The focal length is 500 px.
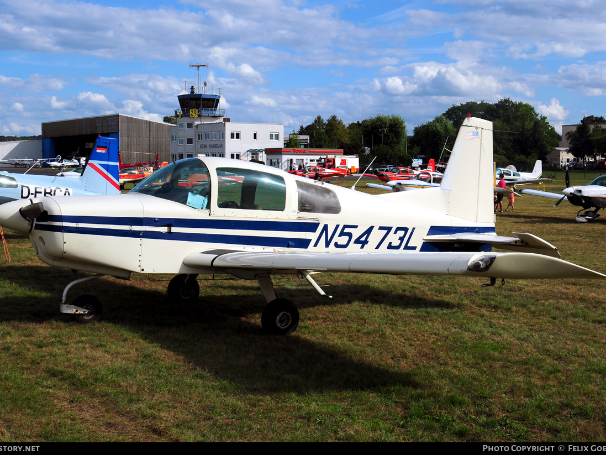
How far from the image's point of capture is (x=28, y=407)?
155 inches

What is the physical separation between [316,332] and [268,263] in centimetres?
133

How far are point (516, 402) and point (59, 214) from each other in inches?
192

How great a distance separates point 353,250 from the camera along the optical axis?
666cm

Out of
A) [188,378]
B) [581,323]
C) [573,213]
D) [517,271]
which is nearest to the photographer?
[517,271]

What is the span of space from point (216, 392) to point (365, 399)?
127 cm

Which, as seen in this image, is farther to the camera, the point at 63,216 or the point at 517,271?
the point at 63,216

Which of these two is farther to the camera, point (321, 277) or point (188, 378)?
point (321, 277)

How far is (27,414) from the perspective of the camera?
12.5 feet

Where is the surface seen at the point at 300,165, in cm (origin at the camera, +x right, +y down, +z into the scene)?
(-25, -689, 5622)

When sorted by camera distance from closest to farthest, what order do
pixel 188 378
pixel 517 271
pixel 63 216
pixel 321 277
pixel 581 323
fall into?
pixel 517 271, pixel 188 378, pixel 63 216, pixel 581 323, pixel 321 277

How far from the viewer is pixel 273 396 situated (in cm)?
429

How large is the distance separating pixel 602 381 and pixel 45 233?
5803 millimetres

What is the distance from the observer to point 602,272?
377 inches

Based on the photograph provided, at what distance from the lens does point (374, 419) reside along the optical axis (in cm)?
390

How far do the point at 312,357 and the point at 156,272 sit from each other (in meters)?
2.06

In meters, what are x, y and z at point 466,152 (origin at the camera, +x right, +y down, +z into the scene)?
(2.44, -1.12, 7.54)

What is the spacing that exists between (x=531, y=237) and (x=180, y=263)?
391cm

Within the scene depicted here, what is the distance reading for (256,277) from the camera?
6078 mm

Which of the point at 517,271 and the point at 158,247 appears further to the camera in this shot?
the point at 158,247

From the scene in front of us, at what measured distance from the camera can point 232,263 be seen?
17.8ft

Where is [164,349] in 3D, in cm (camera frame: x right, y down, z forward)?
(-147, 129, 535)

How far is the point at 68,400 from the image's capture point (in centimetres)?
414
